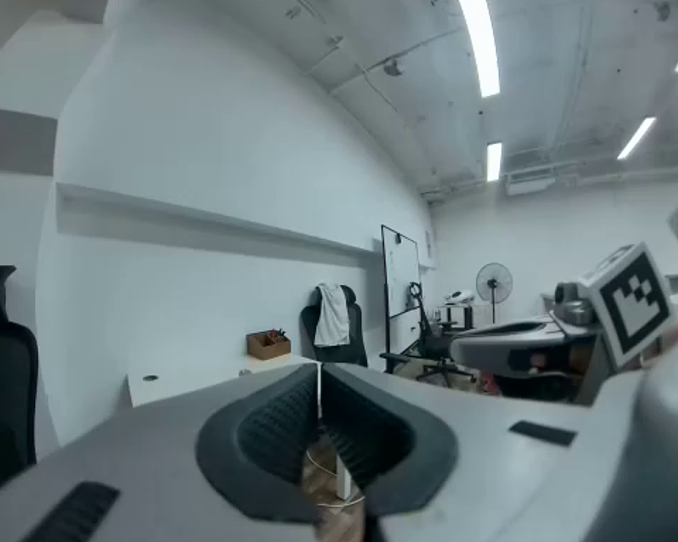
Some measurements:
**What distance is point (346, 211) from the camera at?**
1.84 m

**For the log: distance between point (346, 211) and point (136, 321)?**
1.68 m

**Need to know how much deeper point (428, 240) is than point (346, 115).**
2.44 m

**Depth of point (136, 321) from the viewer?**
0.69 m

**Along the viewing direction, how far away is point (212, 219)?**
0.97 m

